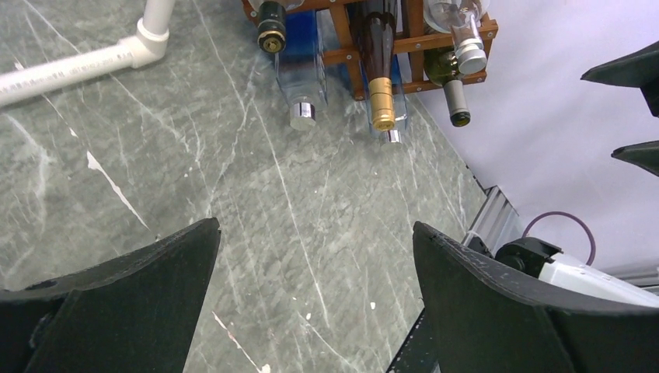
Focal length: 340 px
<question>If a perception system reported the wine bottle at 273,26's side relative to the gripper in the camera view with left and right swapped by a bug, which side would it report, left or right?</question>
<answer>right</answer>
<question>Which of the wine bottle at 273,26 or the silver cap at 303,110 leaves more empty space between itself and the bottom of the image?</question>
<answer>the wine bottle</answer>
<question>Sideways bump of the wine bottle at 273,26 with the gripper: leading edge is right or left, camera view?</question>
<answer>left</answer>
